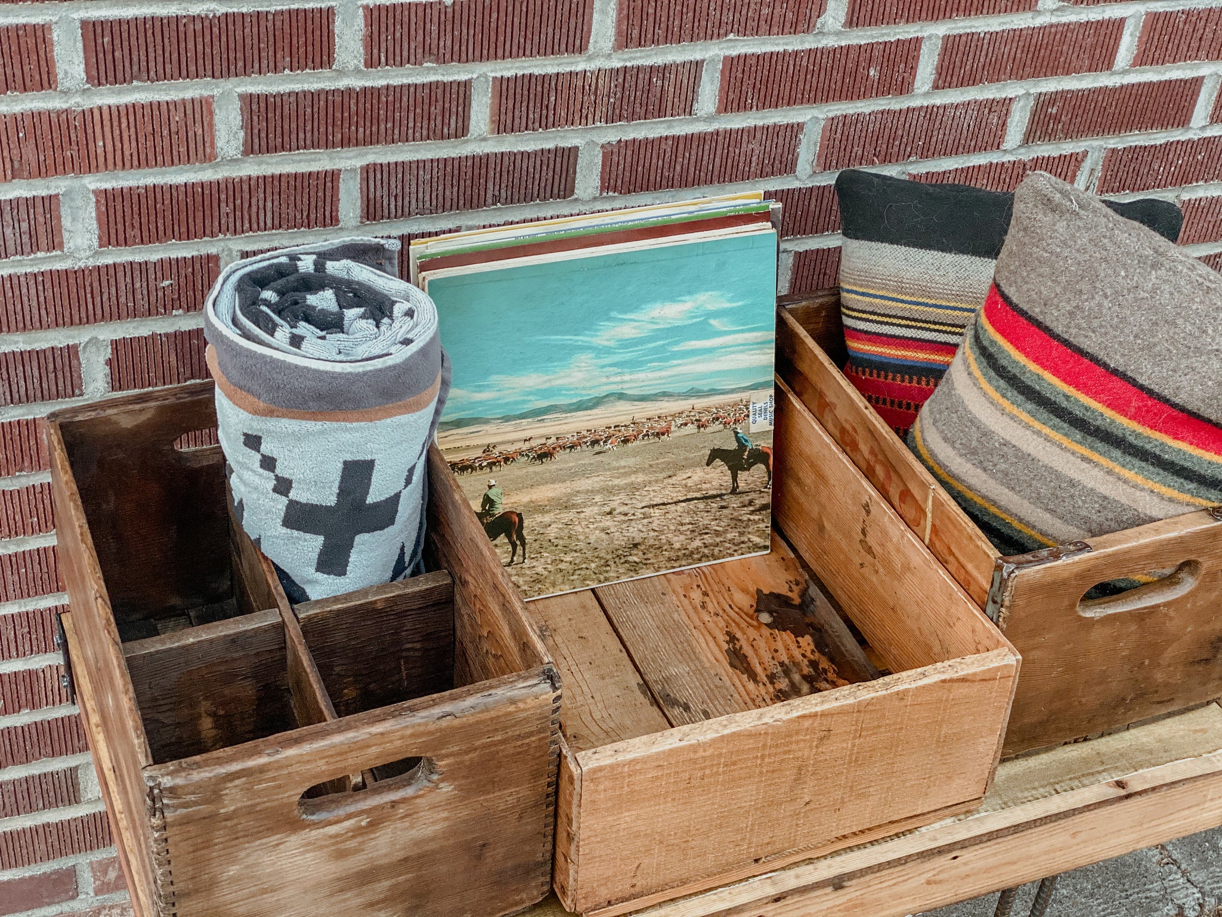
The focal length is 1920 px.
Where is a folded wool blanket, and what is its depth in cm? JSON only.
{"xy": [327, 410], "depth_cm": 157.7}
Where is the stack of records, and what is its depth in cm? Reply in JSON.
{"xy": [612, 386], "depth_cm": 188.8}
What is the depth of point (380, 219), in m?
1.886
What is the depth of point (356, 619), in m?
1.684
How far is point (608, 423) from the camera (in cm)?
189.9
